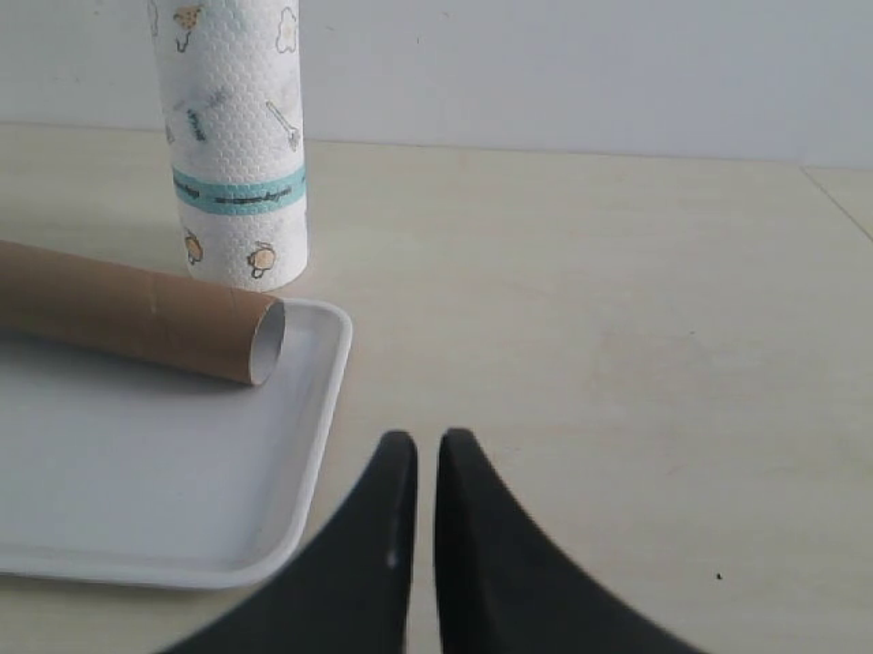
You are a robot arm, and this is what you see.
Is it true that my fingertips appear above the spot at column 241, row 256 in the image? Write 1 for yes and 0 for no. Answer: 0
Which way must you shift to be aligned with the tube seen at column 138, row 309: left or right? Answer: Left
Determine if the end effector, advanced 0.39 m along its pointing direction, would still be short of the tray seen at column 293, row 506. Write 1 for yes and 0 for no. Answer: 0
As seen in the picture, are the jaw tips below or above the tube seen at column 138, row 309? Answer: Below
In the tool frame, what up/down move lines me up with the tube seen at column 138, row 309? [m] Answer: 0.058 m down
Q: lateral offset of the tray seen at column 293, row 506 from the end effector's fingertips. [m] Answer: 0.062 m to the left
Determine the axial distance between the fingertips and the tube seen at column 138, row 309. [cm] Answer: 23.3 cm
